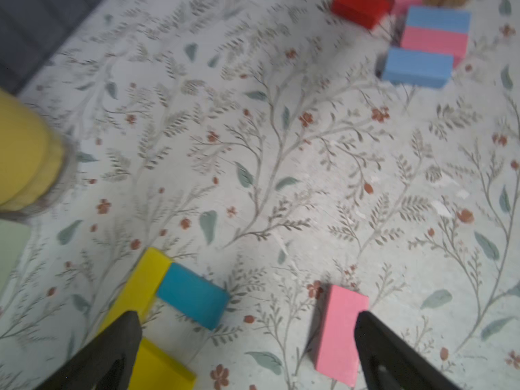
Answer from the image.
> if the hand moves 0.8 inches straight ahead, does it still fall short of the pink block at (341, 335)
yep
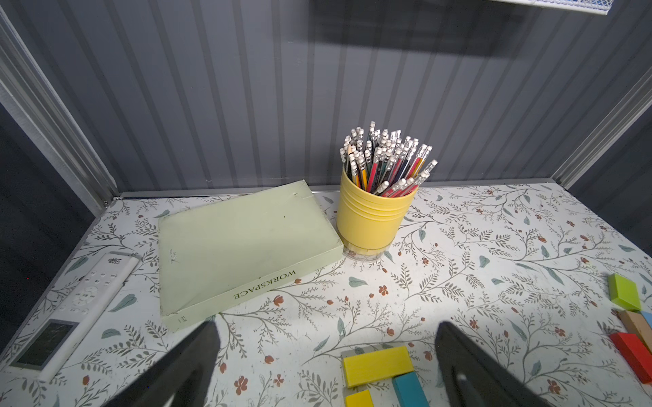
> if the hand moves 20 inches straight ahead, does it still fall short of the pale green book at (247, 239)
nope
